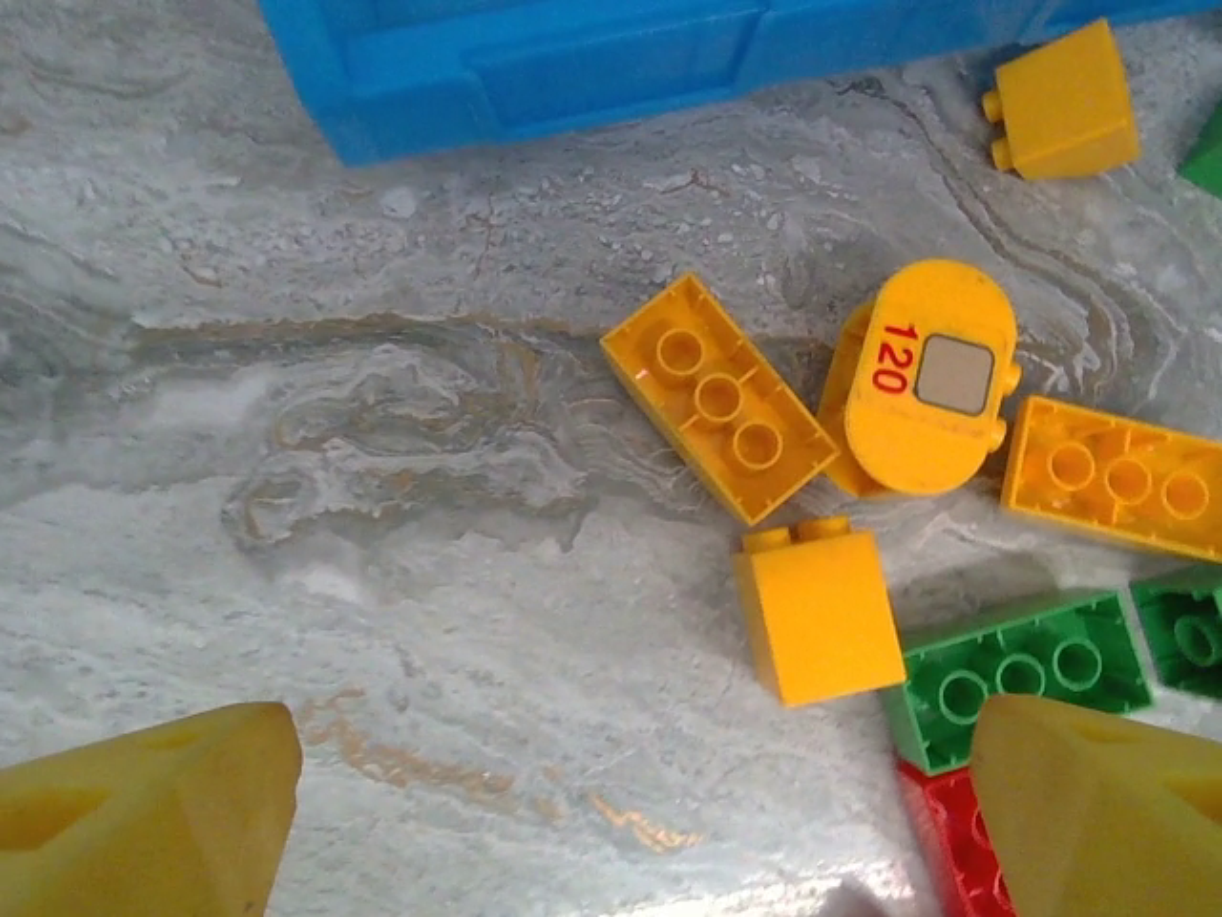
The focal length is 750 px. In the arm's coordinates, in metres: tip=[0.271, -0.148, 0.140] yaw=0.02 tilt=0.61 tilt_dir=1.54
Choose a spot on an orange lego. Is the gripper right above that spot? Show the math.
Orange lego: at (680, 354)
Where the gripper would land: (615, 651)
Gap right in the picture: about 0.018 m
Gap up in the picture: about 0.081 m
Picture right, in the arm's axes = (cos(yaw), sin(yaw)) = (cos(0.02), sin(0.02)) = (1.000, 0.020)
Picture up, in the arm's axes = (-sin(yaw), cos(yaw)) = (-0.020, 1.000)
Move = gap right * picture right + gap up * picture up = 0.018 * (1.000, 0.020) + 0.081 * (-0.020, 1.000) = (0.016, 0.081) m
Goal = tip + move = (0.271, -0.148) + (0.016, 0.081) = (0.287, -0.067) m
Length of the move = sqrt(0.016^2 + 0.081^2) = 0.083 m
Lined up (within 0.02 m)? 0.083 >= 0.02, so no
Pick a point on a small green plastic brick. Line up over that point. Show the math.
Small green plastic brick: at (1062, 648)
Where the gripper would land: (615, 651)
Gap right in the picture: about 0.122 m
Gap up in the picture: about 0.001 m
Picture right, in the arm's axes = (cos(yaw), sin(yaw)) = (cos(0.02), sin(0.02)) = (1.000, 0.020)
Picture up, in the arm's axes = (-sin(yaw), cos(yaw)) = (-0.020, 1.000)
Move = gap right * picture right + gap up * picture up = 0.122 * (1.000, 0.020) + 0.001 * (-0.020, 1.000) = (0.122, 0.003) m
Goal = tip + move = (0.271, -0.148) + (0.122, 0.003) = (0.393, -0.145) m
Length of the move = sqrt(0.122^2 + 0.003^2) = 0.122 m
Lined up already (within 0.02 m)? 0.122 >= 0.02, so no
